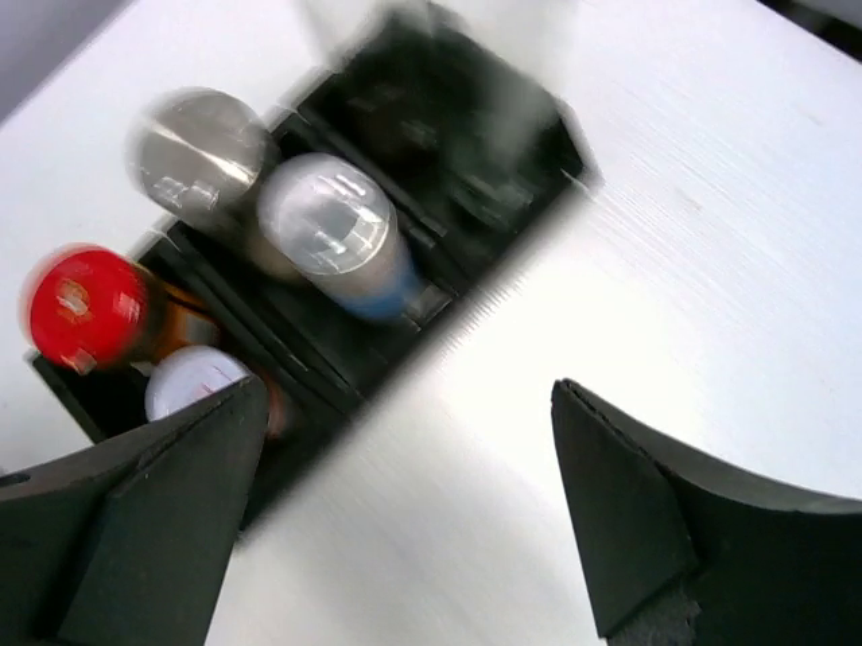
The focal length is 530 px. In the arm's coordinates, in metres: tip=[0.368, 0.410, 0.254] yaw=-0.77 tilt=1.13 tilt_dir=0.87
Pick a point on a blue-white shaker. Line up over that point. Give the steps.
Blue-white shaker: at (330, 226)
Spot straight below the gripper: (463, 430)
Offset right in the image: about -0.049 m
Offset up in the image: about 0.083 m
Image right, in the arm's axes = (cos(yaw), sin(yaw)) = (cos(-0.77), sin(-0.77)) = (0.718, -0.696)
Image up, in the arm's axes = (-sin(yaw), cos(yaw)) = (0.696, 0.718)
Move = offset right * image right + offset up * image up = -0.049 * (0.718, -0.696) + 0.083 * (0.696, 0.718) = (0.023, 0.094) m
New position = tip + move = (0.368, 0.410) + (0.023, 0.094) = (0.391, 0.504) m
Length of the move = sqrt(0.023^2 + 0.094^2) = 0.097 m
Lined up to begin with (within 0.02 m)? 0.097 >= 0.02, so no
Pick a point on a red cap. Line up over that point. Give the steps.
Red cap: at (84, 307)
Spot straight below the gripper: (463, 430)
Offset right in the image: about -0.186 m
Offset up in the image: about 0.054 m
Image right, in the arm's axes = (cos(yaw), sin(yaw)) = (cos(-0.77), sin(-0.77)) = (0.718, -0.696)
Image up, in the arm's axes = (-sin(yaw), cos(yaw)) = (0.696, 0.718)
Move = offset right * image right + offset up * image up = -0.186 * (0.718, -0.696) + 0.054 * (0.696, 0.718) = (-0.096, 0.168) m
New position = tip + move = (0.368, 0.410) + (-0.096, 0.168) = (0.272, 0.578) m
Length of the move = sqrt((-0.096)^2 + 0.168^2) = 0.193 m
Lined up to begin with (within 0.02 m)? 0.193 >= 0.02, so no
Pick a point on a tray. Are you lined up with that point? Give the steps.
Tray: at (443, 148)
Spot straight below the gripper: (463, 430)
Offset right in the image: about -0.008 m
Offset up in the image: about 0.179 m
Image right, in the arm's axes = (cos(yaw), sin(yaw)) = (cos(-0.77), sin(-0.77)) = (0.718, -0.696)
Image up, in the arm's axes = (-sin(yaw), cos(yaw)) = (0.696, 0.718)
Move = offset right * image right + offset up * image up = -0.008 * (0.718, -0.696) + 0.179 * (0.696, 0.718) = (0.119, 0.134) m
New position = tip + move = (0.368, 0.410) + (0.119, 0.134) = (0.487, 0.544) m
Length of the move = sqrt(0.119^2 + 0.134^2) = 0.179 m
Lined up (within 0.02 m)? 0.179 >= 0.02, so no
